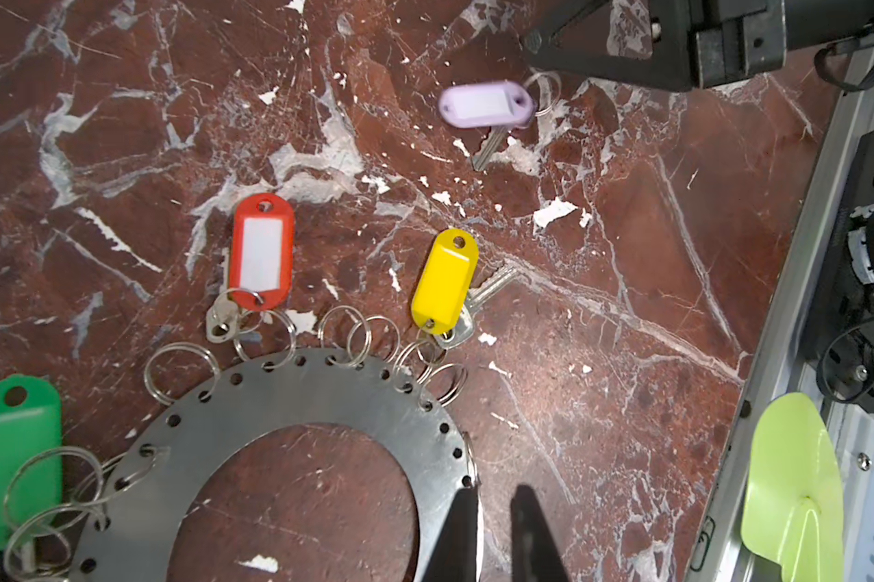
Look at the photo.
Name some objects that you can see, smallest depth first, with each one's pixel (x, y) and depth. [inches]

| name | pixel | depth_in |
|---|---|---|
| red key tag | [261, 264] | 7.1 |
| yellow key tag | [441, 293] | 8.4 |
| silver key | [465, 328] | 8.5 |
| purple key tag | [507, 104] | 9.5 |

